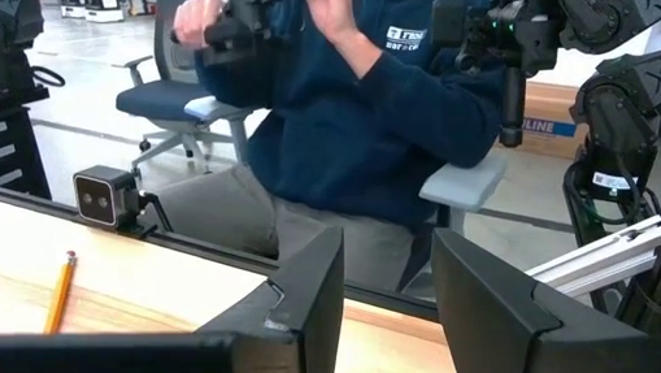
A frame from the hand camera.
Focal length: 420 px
Find the depth of the seated person @ [373, 64]. Use centimeters. Format: JSON
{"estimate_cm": 48.5}
Find the depth of pixel [4, 134]. Use centimeters. Format: JSON
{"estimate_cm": 69.4}
Find the depth of pixel [618, 165]. Use centimeters. Format: JSON
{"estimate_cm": 39.3}
Find the depth of pixel [562, 335]. Use centimeters. Format: JSON
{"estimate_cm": 5.6}
Find the depth of pixel [8, 317]. Use centimeters. Format: JSON
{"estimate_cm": 34.1}
Find the depth of pixel [587, 269]. Use centimeters. Format: JSON
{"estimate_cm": 24.5}
